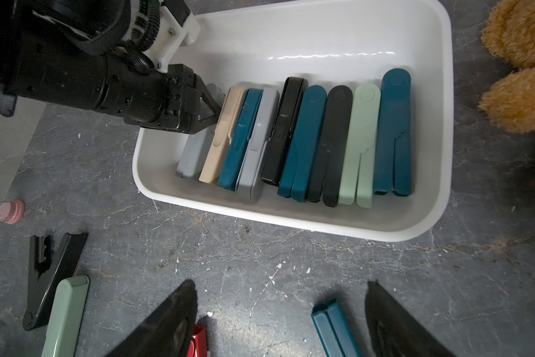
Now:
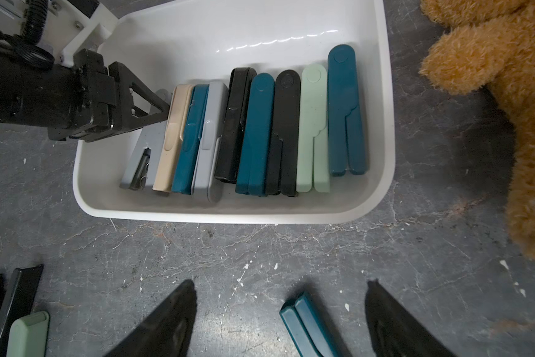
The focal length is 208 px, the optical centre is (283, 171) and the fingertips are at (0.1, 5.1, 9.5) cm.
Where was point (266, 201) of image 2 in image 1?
[305, 207]
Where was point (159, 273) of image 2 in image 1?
[194, 259]
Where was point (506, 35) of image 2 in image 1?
out of view
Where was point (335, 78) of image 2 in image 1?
[388, 100]
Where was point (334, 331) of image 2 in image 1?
[360, 342]
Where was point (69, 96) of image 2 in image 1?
[160, 100]
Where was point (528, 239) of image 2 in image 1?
out of view
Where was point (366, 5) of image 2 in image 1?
[432, 35]
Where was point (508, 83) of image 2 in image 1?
out of view
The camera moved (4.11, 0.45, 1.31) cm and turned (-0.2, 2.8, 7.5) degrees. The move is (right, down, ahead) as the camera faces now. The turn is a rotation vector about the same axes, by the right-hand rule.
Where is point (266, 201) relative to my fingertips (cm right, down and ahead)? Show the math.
Match in image 1: (305, 207)
Lens distortion: small
With the camera's turn undone = (305, 207) rotated by (0.2, -2.8, -7.5) degrees = (299, 204)
Parallax in x = 299 - 266 = 33 px
Pixels from centre = 299 - 283 = 16 px
Depth = (focal length * move right - pixels from centre * move ahead) / parallax = (208 * 4.11 - 16 * 1.31) / 33 = (854.88 - 20.96) / 33 = 833.92 / 33 = 25.3 cm
Right of the camera ≈ -2.0 cm
Down from the camera ≈ 3.4 cm
From the fingertips = (right, down, depth) - fingertips = (-2.0, 3.4, 25.3) - (0.1, 5.1, 9.5) = (-2.1, -1.7, 15.8) cm
Between the fingers? no
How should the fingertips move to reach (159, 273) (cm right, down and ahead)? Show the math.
Match in image 1: (194, 259)
Lens distortion: small
With the camera's turn undone = (194, 259) rotated by (0.2, -2.8, -7.5) degrees = (194, 272)
Parallax in x = 194 - 159 = 35 px
Pixels from centre = 194 - 283 = -89 px
Depth = (focal length * move right - pixels from centre * move ahead) / parallax = (208 * 4.11 - (-89) * 1.31) / 35 = (854.88 - (-116.59)) / 35 = 971.47 / 35 = 27.8 cm
Right of the camera ≈ -16.6 cm
Down from the camera ≈ 12.7 cm
From the fingertips = (right, down, depth) - fingertips = (-16.6, 12.7, 27.8) - (0.1, 5.1, 9.5) = (-16.7, 7.6, 18.3) cm
Between the fingers? no
